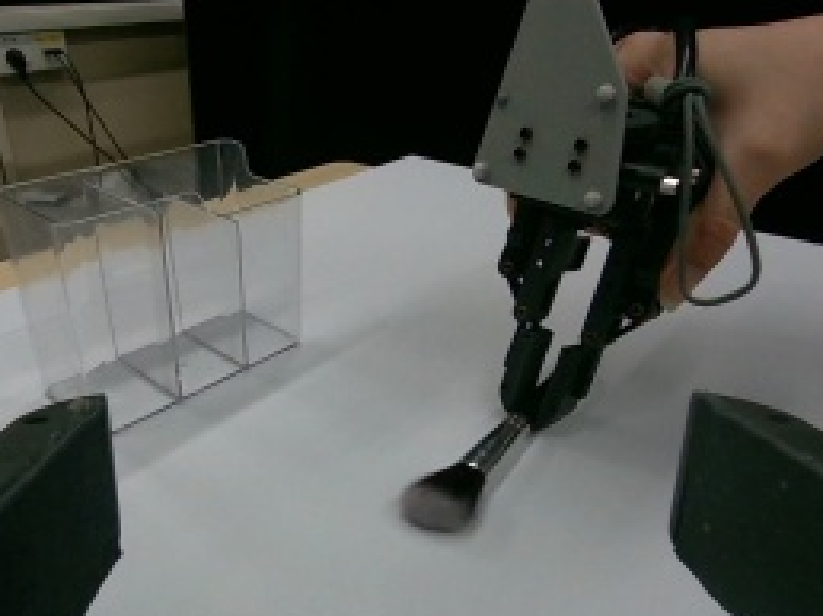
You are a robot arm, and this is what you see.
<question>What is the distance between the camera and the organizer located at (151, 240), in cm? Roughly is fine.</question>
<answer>about 29 centimeters</answer>
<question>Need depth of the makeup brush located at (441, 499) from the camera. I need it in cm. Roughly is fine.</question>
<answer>about 27 centimeters</answer>
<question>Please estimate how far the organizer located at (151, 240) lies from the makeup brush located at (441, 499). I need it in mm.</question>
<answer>about 157 millimeters</answer>
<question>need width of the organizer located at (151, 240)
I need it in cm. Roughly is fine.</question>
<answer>about 13 centimeters</answer>
